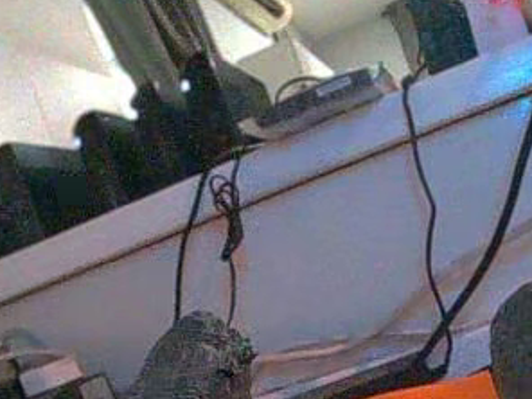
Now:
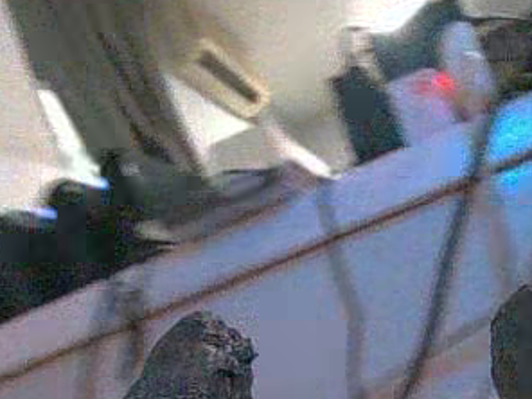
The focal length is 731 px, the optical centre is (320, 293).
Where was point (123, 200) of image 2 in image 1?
[207, 101]
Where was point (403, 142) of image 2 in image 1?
[478, 50]
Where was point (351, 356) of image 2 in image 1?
[425, 246]
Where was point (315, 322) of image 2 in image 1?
[393, 215]
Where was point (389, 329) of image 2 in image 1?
[461, 222]
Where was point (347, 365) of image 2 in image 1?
[422, 254]
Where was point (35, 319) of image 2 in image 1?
[133, 209]
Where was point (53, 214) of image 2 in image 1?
[134, 115]
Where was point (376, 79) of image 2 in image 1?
out of view
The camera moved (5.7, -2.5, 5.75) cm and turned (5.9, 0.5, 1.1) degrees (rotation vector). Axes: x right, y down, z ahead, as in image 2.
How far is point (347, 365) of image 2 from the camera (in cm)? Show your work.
In image 1: (422, 254)
Lens distortion: small
Corrected for the turn = (422, 254) rotated by (-5.9, -0.5, -1.1) degrees = (415, 327)
Parallax in x = 415 - 347 = 68 px
Pixels from centre = 415 - 320 = 95 px
Depth = (focal length × move right - pixels from centre × move ahead) / parallax = (731 × 5.7 - 95 × 5.75) / 68 = (4166.7 - 546.25) / 68 = 3620.45 / 68 = 53.2 cm
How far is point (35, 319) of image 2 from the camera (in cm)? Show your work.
In image 1: (133, 209)
Lens distortion: small
Corrected for the turn = (133, 209) rotated by (-5.9, -0.5, -1.1) degrees = (127, 288)
Parallax in x = 127 - 35 = 92 px
Pixels from centre = 127 - 320 = -193 px
Depth = (focal length × move right - pixels from centre × move ahead) / parallax = (731 × 5.7 - (-193) × 5.75) / 92 = (4166.7 - (-1109.75)) / 92 = 5276.45 / 92 = 57.4 cm
